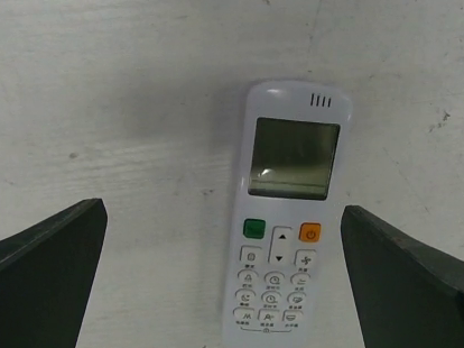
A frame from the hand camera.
Query: The white remote control @ (297, 120): how far in front of the fingers, along the direction the hand points? A rough figure will do.
Result: ~5cm
Query: What lateral offset do the fingertips have to make up to be aligned with the white remote control @ (297, 120)? A rough figure will do.
Result: 3cm right
